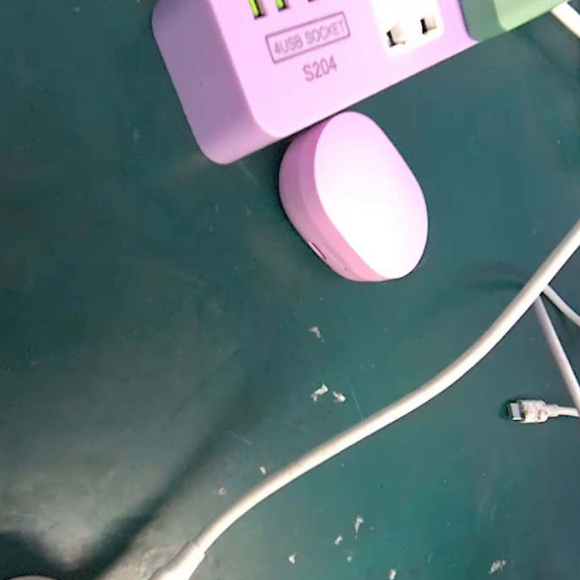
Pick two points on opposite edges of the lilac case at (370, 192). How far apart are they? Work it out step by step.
True size ~ 4.5 cm
Opposite edges: (303, 237), (409, 167)
Size in pixels = sqrt((409 - 303)**2 + (237 - 167)**2) = 127 px
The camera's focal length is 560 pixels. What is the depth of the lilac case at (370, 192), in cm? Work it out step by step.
Distance = focal length * true size / size in pixels = 560 * 4.5 / 127 = 19.8 cm
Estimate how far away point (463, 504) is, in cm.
26.1
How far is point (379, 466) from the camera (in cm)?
22.8
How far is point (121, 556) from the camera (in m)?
0.167
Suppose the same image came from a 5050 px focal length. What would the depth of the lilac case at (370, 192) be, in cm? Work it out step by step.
Distance = focal length * true size / size in pixels = 5050 * 4.5 / 127 = 178.9 cm
